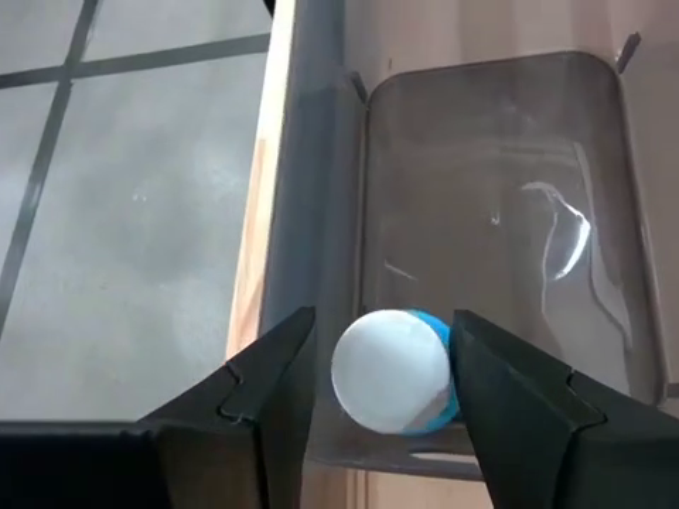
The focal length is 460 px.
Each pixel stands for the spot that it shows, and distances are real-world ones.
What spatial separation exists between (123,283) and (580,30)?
131.0 cm

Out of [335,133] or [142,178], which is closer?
[335,133]

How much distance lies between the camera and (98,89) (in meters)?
1.60

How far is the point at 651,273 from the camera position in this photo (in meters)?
0.18

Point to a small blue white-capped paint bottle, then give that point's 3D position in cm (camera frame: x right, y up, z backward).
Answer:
(398, 373), at (1.3, -2.7, -10.3)

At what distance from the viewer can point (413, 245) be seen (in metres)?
0.22

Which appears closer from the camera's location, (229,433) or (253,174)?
(229,433)

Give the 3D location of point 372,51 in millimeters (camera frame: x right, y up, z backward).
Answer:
(19, 114, -258)

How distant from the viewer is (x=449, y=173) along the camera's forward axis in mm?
223

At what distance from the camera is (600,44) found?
0.730 feet

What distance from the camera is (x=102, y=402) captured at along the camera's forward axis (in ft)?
3.92

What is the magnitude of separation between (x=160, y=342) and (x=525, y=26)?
1.17 meters

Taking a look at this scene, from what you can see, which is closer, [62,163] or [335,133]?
[335,133]

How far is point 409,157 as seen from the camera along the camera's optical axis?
232mm

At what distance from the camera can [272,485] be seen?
69mm

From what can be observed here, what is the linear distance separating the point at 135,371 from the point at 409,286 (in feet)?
3.85

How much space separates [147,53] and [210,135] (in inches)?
19.09

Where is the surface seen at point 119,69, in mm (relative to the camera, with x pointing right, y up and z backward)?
(-767, 644, -1597)
